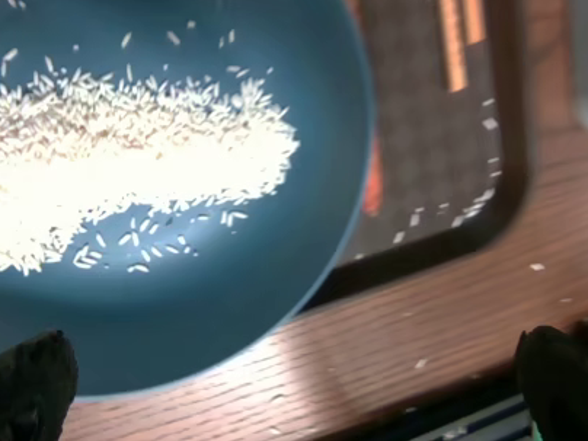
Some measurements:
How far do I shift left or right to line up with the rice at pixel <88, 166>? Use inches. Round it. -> 3 in to the left
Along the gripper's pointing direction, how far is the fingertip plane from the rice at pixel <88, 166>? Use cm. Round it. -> 12 cm
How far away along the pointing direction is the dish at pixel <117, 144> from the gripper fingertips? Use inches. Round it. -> 5 in
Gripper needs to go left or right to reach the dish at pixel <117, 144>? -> left
